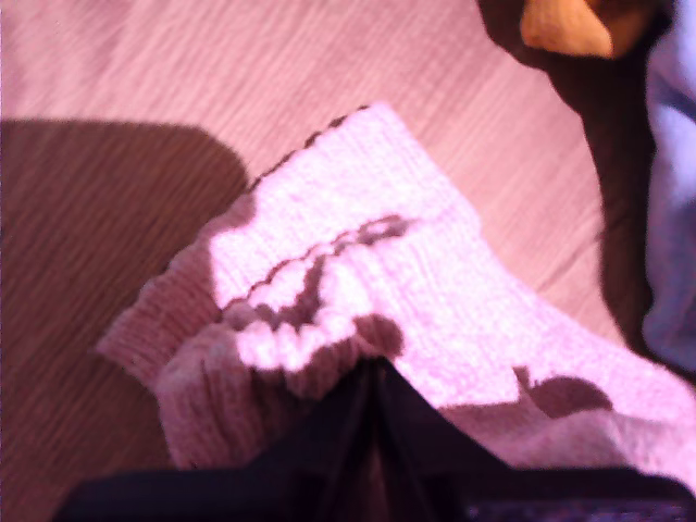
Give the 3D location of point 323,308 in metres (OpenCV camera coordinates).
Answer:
(-0.008, 0.011, 0.129)

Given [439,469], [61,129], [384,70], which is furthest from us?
[384,70]

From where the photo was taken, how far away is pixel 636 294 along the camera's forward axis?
0.174 meters

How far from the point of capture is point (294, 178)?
0.464 ft

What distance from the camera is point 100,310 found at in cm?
13.0

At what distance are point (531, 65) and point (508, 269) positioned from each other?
0.239ft

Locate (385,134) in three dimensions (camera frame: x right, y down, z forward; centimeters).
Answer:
(0.9, -4.0, 15.0)

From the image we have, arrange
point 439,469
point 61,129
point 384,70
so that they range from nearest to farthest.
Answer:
point 439,469, point 61,129, point 384,70

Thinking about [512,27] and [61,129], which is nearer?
[61,129]

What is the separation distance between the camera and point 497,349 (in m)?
0.149

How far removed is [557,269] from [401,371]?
0.225 ft

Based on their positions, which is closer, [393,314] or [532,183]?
[393,314]

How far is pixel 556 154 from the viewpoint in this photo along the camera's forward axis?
172 mm

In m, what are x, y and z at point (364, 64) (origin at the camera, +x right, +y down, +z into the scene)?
(0.003, -0.065, 0.158)

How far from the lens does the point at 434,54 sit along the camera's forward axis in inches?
6.47

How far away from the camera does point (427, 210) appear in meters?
0.151

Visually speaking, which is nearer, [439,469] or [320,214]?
[439,469]

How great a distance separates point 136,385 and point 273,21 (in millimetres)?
113

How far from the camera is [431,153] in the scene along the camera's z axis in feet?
0.524

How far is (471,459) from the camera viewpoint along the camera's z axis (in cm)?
8.1

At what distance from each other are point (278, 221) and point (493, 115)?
0.084 m

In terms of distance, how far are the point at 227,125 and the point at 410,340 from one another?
8.2 centimetres

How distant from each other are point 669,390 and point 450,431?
114 millimetres
